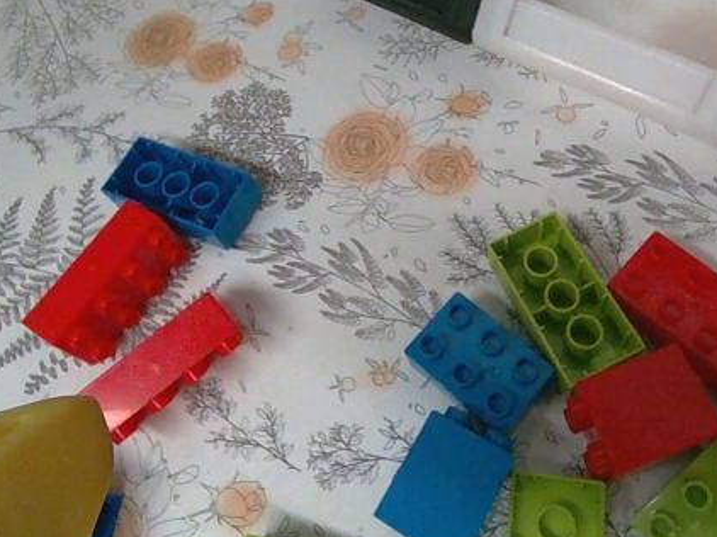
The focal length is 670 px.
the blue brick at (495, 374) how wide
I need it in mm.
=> 30
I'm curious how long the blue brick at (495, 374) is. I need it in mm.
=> 47
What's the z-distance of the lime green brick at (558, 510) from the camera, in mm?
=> 225
